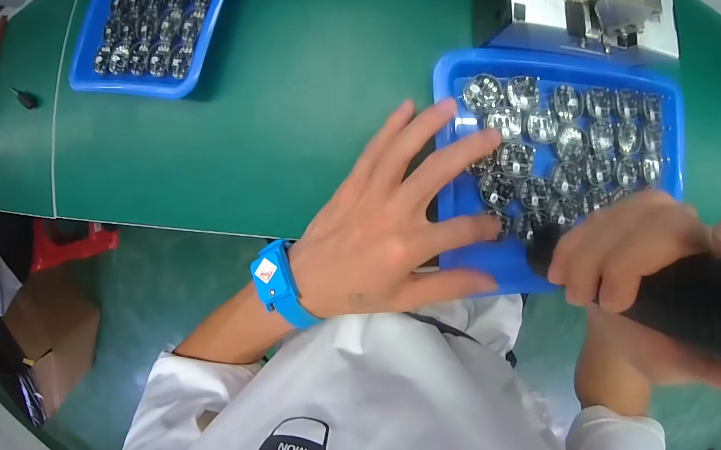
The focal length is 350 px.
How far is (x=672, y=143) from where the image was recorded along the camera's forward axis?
197 mm

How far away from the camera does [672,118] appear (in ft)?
0.630

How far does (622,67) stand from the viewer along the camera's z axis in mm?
182

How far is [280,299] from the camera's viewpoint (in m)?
0.227

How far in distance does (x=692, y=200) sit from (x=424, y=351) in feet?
0.913

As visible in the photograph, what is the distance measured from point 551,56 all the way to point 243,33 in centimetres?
22.1

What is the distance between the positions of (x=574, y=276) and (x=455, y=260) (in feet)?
0.385

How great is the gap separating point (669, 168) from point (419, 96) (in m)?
0.218

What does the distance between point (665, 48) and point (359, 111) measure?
0.214 meters

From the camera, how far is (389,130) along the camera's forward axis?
0.215 meters

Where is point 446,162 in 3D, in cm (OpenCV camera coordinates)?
(4.8, -3.6, 19.1)

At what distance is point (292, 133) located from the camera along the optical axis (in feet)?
0.810

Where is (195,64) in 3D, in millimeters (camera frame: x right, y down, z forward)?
(-123, -114, 214)

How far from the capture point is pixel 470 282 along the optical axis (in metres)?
0.216

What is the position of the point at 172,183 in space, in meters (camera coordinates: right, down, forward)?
(-0.155, -0.035, 0.256)

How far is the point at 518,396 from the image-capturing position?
0.261 m

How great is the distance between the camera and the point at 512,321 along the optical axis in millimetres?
453
